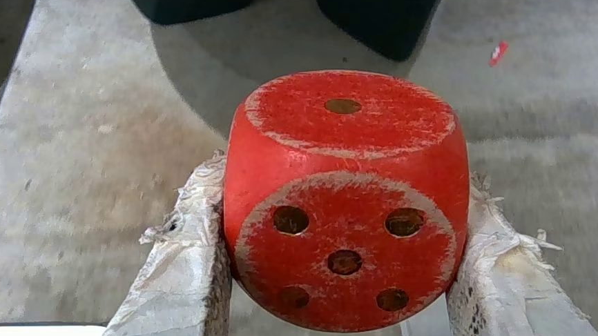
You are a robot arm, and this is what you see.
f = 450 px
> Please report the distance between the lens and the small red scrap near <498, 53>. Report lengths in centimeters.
approximately 88.8 centimeters
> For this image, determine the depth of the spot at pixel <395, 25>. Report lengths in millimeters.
approximately 804 millimeters
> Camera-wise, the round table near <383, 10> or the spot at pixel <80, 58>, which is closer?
the round table near <383, 10>
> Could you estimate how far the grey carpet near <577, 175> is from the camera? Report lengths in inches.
approximately 29.7 inches
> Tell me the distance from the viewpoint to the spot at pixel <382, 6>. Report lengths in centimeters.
approximately 79.3 centimeters
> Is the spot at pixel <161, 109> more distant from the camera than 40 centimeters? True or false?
true
